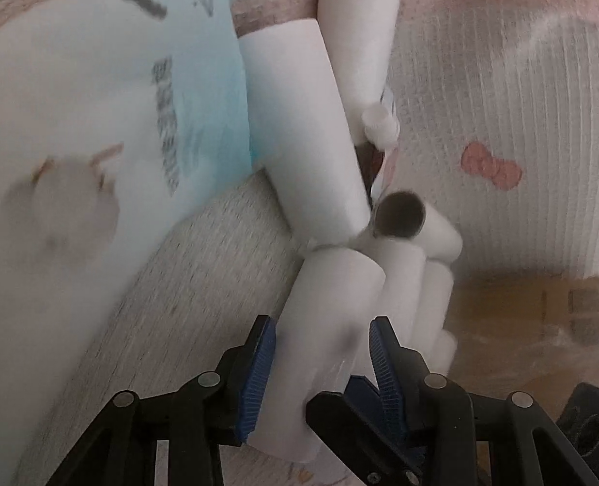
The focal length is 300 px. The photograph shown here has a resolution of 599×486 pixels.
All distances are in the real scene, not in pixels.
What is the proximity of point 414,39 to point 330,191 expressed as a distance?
0.141m

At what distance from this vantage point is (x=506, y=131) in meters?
0.181

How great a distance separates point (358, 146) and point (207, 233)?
9.0 cm

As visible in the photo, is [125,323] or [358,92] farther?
[358,92]

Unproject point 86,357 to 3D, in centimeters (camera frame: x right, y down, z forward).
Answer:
(-8.0, 4.1, 8.3)

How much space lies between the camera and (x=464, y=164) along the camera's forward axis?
0.223 metres

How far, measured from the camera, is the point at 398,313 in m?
0.166

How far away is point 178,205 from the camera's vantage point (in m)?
0.080

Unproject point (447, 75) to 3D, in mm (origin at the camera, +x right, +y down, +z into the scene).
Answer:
(105, -124, 173)

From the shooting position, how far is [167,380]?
0.346 ft

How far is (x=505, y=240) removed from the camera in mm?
252

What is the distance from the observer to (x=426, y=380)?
0.073m

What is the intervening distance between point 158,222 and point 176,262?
46 mm

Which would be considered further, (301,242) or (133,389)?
(301,242)

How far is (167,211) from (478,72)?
8.39 inches

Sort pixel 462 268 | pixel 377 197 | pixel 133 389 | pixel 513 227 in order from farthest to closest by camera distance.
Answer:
pixel 462 268
pixel 513 227
pixel 377 197
pixel 133 389

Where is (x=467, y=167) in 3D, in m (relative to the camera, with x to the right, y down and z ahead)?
(0.144, -0.067, 0.223)

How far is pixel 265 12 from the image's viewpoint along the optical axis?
0.109m

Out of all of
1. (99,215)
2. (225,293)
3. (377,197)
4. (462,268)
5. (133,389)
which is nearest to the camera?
(99,215)

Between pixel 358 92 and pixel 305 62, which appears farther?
pixel 358 92

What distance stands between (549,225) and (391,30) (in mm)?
231

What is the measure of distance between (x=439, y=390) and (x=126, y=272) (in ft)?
0.291

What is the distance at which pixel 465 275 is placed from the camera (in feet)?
0.999
